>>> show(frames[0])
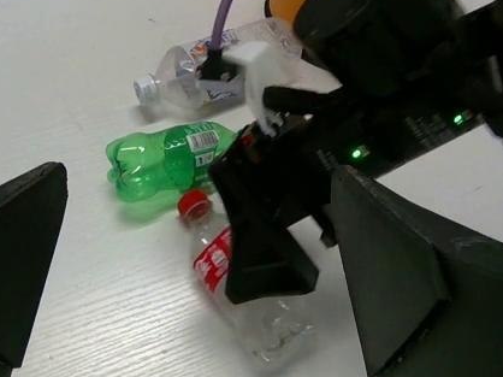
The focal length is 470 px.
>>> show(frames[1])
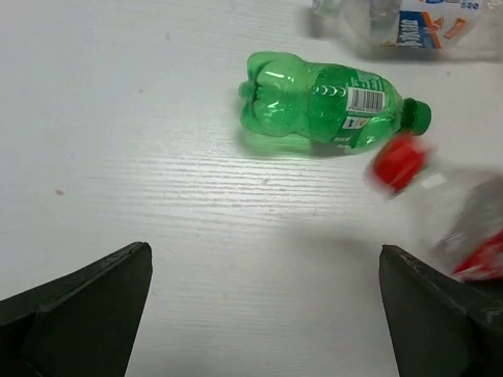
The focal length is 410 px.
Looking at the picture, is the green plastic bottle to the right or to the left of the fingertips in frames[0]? Left
